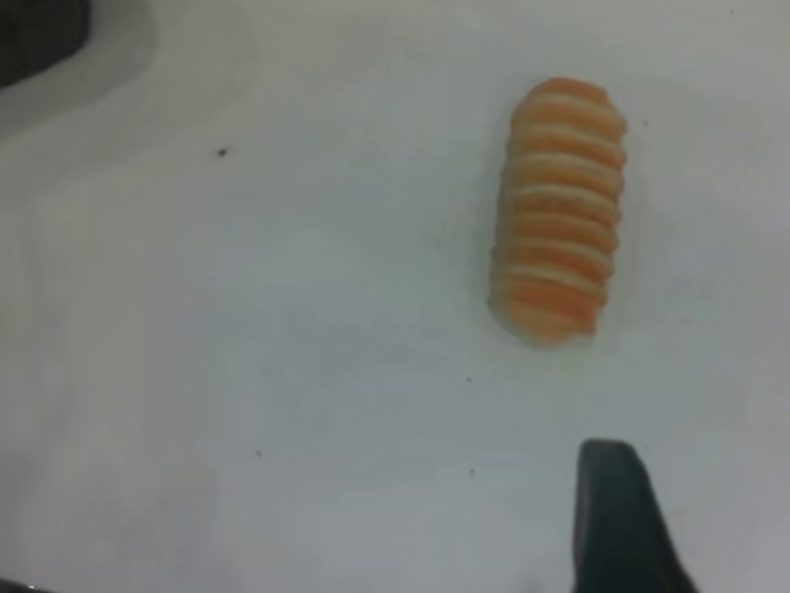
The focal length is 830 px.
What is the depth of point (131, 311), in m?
0.436
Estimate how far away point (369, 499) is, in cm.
40.2
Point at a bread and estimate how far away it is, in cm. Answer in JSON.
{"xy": [555, 248], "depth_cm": 40.5}
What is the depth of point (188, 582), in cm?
38.8
